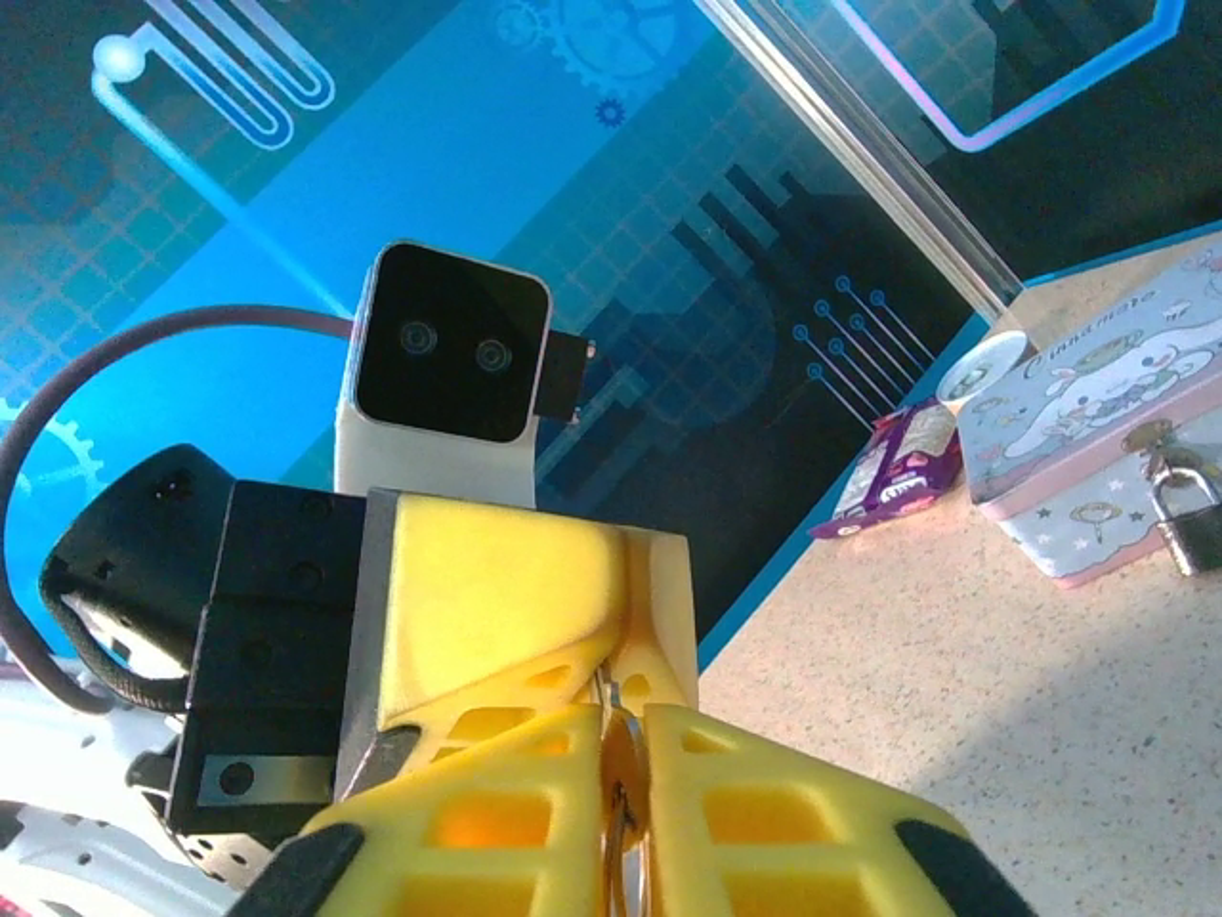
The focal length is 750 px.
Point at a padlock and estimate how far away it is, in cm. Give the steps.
Position in the image: (1186, 535)
Edge pixels: (1184, 468), (1194, 573)
Apparent size = √((1194 - 1184)² + (573 - 468)²) = 105 px
Actual size ≈ 5.0 cm
Distance = focal length · actual size / apparent size = 750 · 5.0 / 105 = 35.7 cm
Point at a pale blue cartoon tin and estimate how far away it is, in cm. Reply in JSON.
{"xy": [1058, 434], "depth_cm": 40.0}
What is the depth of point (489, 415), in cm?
17.8
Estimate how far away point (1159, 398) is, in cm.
35.7
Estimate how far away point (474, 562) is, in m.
0.102
